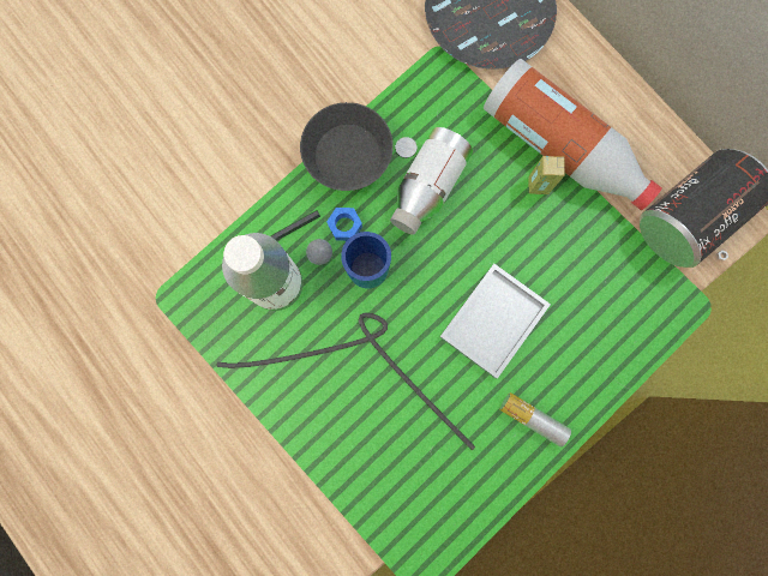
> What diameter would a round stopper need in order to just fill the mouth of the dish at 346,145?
9.4 centimeters.
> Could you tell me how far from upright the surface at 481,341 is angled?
90°.
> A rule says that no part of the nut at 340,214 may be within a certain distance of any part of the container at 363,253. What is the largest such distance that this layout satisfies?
1.2 centimeters.
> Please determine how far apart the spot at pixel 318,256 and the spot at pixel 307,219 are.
5.0 centimeters.
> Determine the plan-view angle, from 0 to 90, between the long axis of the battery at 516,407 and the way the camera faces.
58°.
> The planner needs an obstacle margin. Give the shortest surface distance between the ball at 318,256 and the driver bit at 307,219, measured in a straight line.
2.4 centimeters.
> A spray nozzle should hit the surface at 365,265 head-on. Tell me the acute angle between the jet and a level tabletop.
90°.
